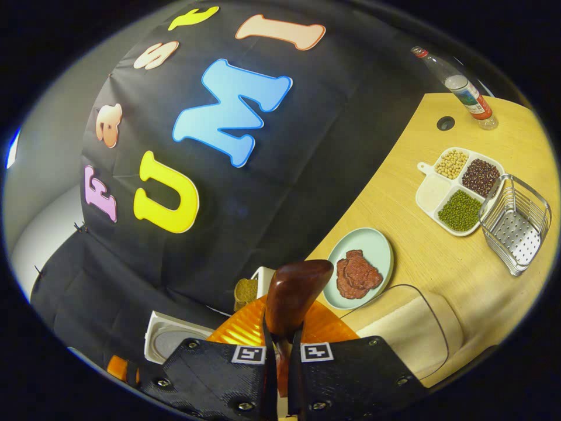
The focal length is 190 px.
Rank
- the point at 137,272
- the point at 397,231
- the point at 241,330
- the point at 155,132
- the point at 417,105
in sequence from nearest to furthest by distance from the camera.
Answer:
1. the point at 241,330
2. the point at 397,231
3. the point at 417,105
4. the point at 155,132
5. the point at 137,272

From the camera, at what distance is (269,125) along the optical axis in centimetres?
49.3

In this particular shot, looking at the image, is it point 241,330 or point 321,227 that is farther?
point 321,227

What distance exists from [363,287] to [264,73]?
689mm

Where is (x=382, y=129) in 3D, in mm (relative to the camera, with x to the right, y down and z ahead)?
(313, -285, 466)

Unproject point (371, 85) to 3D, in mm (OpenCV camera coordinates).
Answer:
(280, -441, 401)

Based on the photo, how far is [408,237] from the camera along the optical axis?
309mm

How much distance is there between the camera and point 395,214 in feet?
1.222

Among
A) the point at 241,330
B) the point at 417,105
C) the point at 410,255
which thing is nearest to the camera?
the point at 241,330

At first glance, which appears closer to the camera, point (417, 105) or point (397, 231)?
point (397, 231)

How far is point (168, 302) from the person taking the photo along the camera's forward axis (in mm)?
658

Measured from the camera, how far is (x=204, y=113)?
0.478m

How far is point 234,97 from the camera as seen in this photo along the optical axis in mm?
454

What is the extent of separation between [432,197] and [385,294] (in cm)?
23.4

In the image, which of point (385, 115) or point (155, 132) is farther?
point (155, 132)

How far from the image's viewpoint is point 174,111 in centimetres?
47.7

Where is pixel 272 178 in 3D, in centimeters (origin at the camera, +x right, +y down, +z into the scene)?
(-2.4, -11.2, 56.3)

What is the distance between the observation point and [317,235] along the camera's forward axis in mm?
640

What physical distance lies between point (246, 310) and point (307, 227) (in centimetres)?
53.6

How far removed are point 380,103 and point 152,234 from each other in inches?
38.98

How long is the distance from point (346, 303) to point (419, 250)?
0.215m

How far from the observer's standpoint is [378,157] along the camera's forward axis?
0.508 m

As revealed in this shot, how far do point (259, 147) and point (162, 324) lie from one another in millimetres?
598
